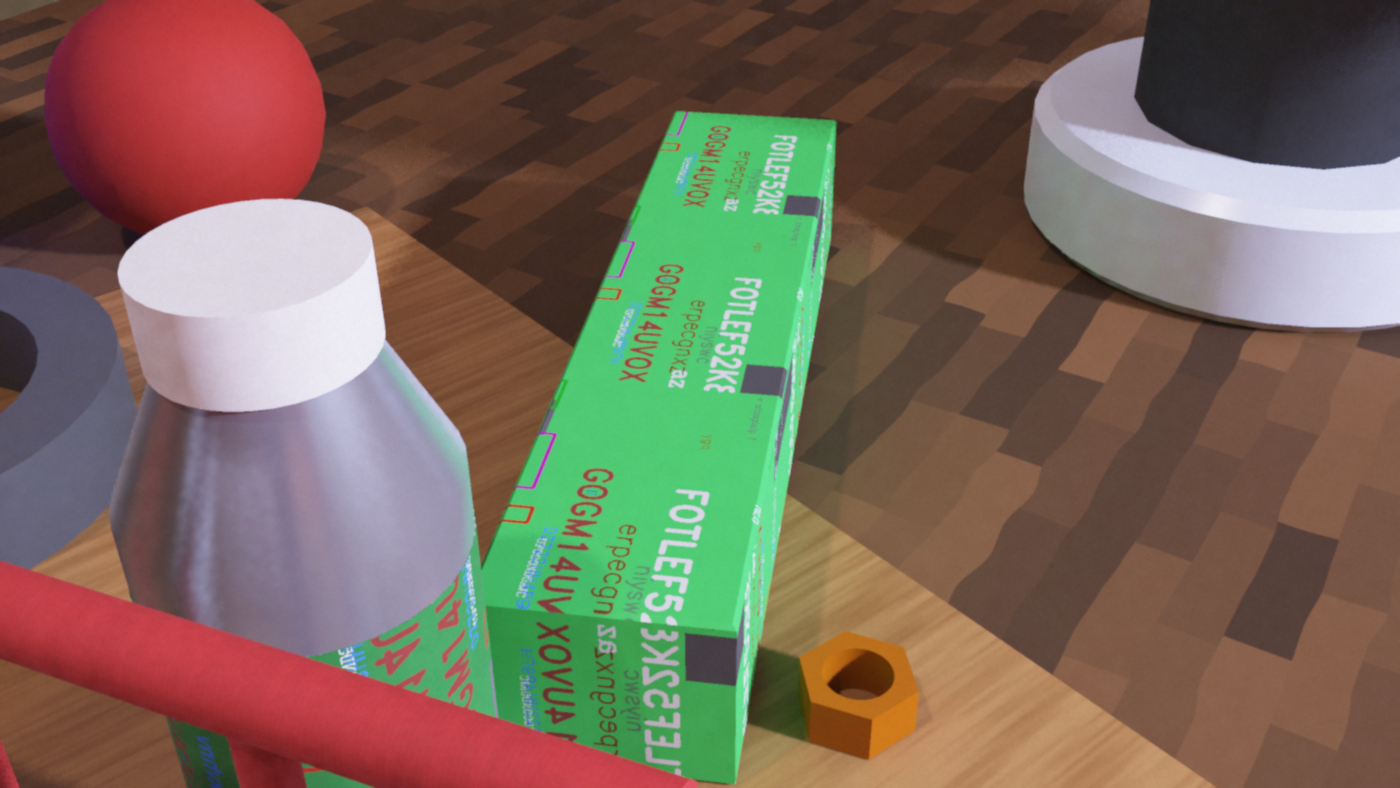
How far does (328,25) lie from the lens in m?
0.574

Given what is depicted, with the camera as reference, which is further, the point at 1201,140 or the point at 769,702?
the point at 1201,140

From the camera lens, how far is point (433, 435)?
0.632 ft

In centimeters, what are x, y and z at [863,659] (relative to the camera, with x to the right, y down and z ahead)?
(3.0, 4.8, 26.6)

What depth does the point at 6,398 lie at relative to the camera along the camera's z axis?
353 millimetres

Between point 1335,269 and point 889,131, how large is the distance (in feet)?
0.540

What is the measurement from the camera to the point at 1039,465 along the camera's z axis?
33.2cm

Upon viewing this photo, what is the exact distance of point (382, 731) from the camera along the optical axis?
0.133m

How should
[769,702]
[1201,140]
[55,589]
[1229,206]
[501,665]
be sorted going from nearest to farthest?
[55,589], [501,665], [769,702], [1229,206], [1201,140]

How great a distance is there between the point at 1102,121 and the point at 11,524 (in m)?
0.292

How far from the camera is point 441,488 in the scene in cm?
19.1

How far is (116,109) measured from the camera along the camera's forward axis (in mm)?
374

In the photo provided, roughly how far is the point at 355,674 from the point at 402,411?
0.054m

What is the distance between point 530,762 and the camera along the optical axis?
0.129 m

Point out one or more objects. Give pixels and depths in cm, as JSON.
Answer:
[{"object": "bottle", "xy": [293, 464], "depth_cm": 17.7}]

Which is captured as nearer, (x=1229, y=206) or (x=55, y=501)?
(x=55, y=501)

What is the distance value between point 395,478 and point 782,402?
116 millimetres

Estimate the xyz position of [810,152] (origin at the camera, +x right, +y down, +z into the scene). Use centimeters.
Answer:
(2.9, -6.2, 37.8)
